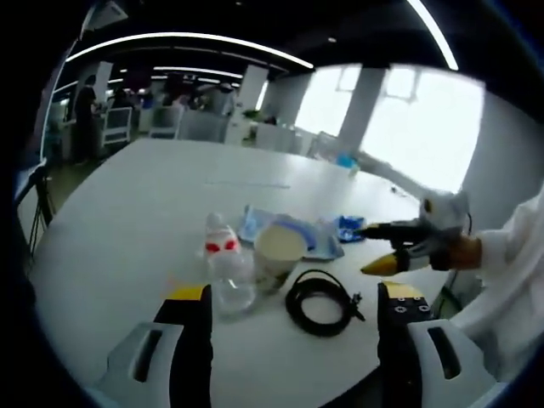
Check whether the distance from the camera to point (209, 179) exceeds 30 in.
No
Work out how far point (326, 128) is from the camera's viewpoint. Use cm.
339.9 cm
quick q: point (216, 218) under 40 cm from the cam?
Yes
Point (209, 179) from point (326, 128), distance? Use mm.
3431 mm
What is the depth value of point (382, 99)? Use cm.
223.0 cm
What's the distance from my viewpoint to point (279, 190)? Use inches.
23.4 in
